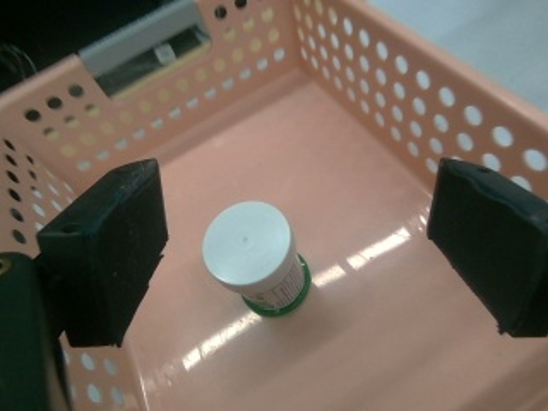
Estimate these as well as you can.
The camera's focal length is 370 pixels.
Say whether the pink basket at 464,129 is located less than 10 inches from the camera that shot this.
yes
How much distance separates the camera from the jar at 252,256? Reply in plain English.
Maybe 6.1 inches.
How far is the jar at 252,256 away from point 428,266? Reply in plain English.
It comes to 3.7 inches.
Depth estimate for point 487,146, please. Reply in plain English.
Its depth is about 6.0 inches.
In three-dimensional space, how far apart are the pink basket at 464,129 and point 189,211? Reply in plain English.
6.6 inches or so.
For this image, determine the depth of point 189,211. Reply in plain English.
Depth: 9.7 inches.
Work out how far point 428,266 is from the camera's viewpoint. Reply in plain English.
Around 7.4 inches.
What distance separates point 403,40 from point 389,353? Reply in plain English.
Approximately 5.7 inches.
